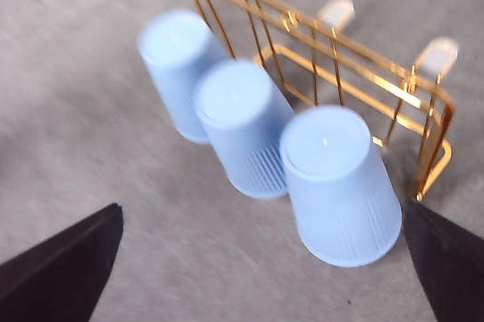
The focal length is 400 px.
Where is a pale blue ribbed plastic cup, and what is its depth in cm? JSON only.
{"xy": [346, 207], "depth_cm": 25.4}
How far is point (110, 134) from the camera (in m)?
0.474
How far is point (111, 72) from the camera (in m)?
0.519
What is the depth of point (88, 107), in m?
0.501
